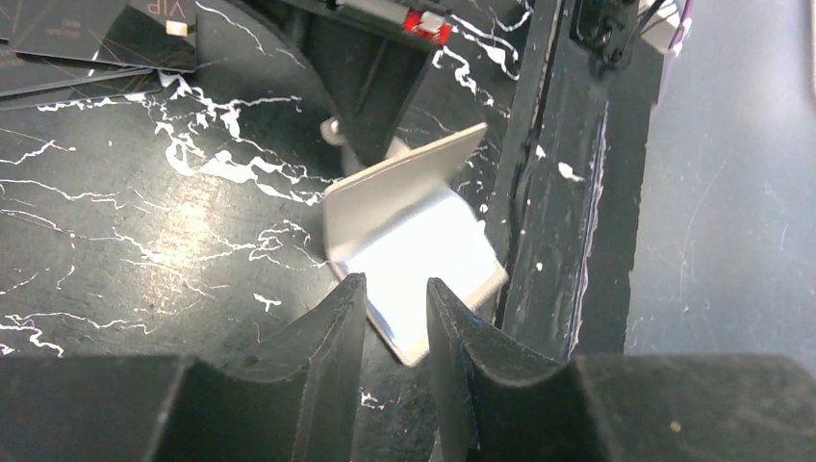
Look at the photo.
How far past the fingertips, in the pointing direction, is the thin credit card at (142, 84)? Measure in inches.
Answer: 5.6 inches from the fingertips.
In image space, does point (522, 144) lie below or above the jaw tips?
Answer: Point (522, 144) appears above the jaw tips in the image.
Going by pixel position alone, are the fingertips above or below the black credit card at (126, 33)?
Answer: In the image, the fingertips are below the black credit card at (126, 33).
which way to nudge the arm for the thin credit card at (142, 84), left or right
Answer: Going by the photo, left.
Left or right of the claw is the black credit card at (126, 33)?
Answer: My answer: left.
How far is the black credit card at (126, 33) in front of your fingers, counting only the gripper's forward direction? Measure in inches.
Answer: 6.2 inches along the approach axis.
